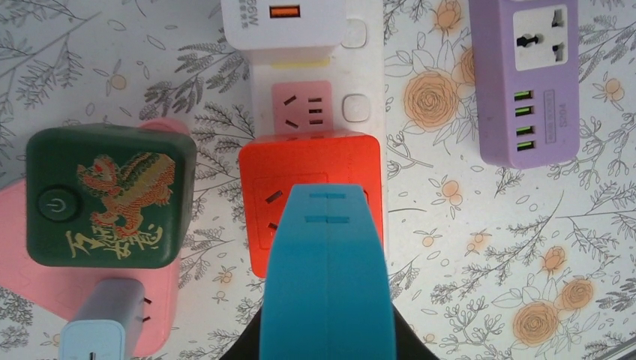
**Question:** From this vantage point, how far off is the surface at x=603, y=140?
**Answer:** The surface at x=603, y=140 sits about 24.0 centimetres away.

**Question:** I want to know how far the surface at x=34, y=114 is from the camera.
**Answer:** Looks like 20.4 centimetres.

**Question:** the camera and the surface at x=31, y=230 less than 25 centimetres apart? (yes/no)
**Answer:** Yes

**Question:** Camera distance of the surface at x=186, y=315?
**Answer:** It's about 23.7 centimetres away.

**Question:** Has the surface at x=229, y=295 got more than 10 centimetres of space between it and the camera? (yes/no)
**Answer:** Yes

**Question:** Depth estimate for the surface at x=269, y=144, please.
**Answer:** Depth: 13.2 centimetres.

